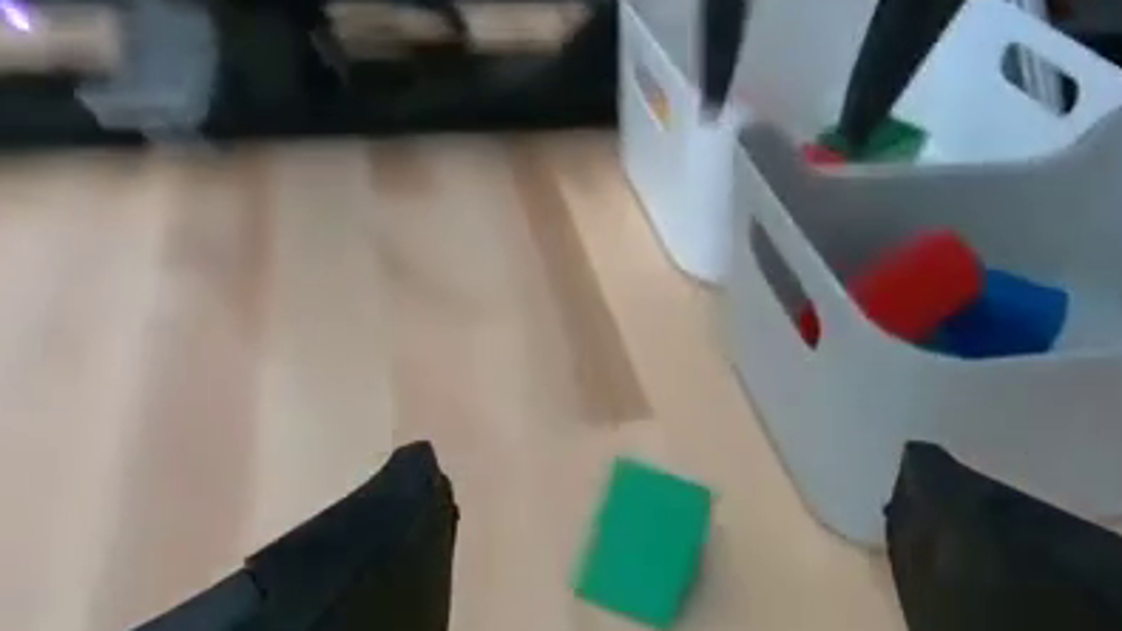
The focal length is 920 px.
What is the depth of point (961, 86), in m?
0.453
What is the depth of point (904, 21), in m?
0.178
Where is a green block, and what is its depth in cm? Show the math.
Location: (643, 538)
Edge pixels: (623, 616), (671, 473)
Span in pixels = √((671 - 623)² + (616 - 473)²) = 151 px
Real span ≈ 4.2 cm
Distance from the camera = focal length × real span / span in pixels = 920 × 4.2 / 151 = 25.6 cm
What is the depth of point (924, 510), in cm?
9.5
